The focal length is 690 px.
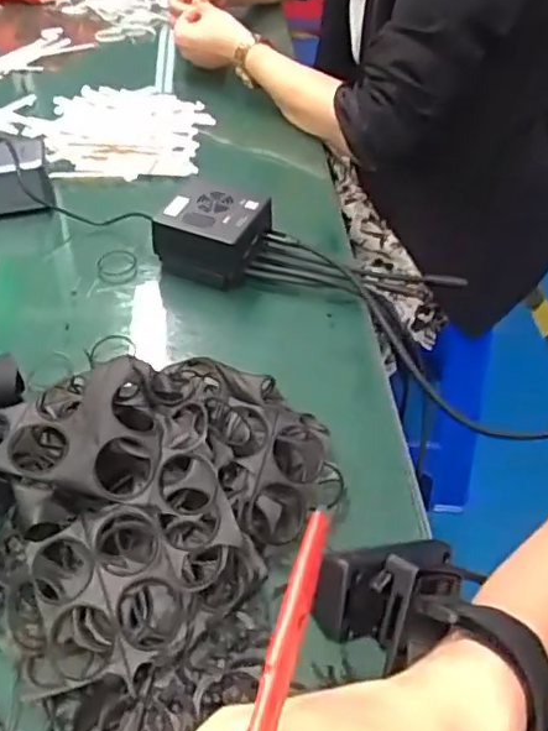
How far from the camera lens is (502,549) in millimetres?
1289

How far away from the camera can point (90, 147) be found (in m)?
0.68

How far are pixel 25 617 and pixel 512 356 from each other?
1311mm

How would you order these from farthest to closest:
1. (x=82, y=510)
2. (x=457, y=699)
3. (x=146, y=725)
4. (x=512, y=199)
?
1. (x=512, y=199)
2. (x=82, y=510)
3. (x=146, y=725)
4. (x=457, y=699)

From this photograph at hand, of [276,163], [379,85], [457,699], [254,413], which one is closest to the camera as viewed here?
[457,699]

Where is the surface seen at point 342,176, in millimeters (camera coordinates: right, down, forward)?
(93, -268, 978)

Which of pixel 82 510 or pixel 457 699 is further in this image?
pixel 82 510

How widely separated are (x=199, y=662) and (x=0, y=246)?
0.44 m

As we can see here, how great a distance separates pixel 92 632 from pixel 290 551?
0.12 m

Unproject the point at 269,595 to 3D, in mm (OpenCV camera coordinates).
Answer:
(-5, 122, 390)

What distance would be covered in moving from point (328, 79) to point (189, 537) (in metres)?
0.51

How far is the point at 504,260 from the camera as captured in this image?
1052mm

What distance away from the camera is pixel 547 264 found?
1066 mm

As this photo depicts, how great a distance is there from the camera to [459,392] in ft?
4.79

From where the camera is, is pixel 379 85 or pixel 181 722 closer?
pixel 181 722

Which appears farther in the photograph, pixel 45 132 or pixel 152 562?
pixel 45 132

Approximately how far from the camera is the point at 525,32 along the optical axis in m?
0.70

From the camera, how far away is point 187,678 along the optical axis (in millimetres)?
360

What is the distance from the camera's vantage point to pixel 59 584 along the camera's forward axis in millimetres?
360

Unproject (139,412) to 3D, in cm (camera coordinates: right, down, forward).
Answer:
(-8.2, 2.8, 41.6)

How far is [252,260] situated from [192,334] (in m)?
0.09

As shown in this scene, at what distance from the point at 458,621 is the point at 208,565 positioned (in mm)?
147

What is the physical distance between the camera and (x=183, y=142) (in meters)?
0.70
